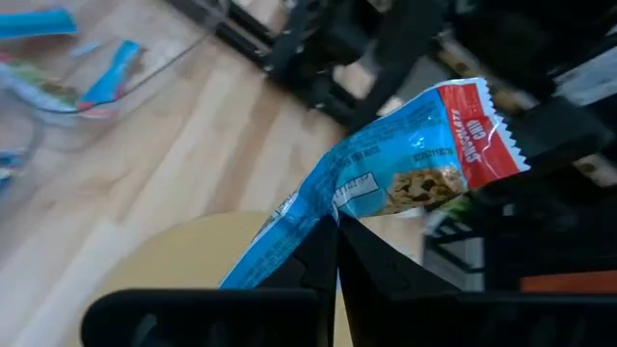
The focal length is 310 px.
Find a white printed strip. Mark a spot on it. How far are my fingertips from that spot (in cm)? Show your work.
Where the fingertips would meet: at (339, 231), depth ≈ 11.0 cm
White printed strip: at (361, 186), depth ≈ 10.1 cm
Forward = object depth − fingertip depth = 10.1 − 11.0 = -0.9 cm
Right of the fingertips ≈ 0.6 cm
Down from the fingertips ≈ -1.6 cm
Distance = √(forward² + right² + down²) = √((-0.9)² + 0.6² + (-1.6)²) = 1.9 cm
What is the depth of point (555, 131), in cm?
14.7
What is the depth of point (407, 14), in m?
0.159
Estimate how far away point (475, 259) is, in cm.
217.4
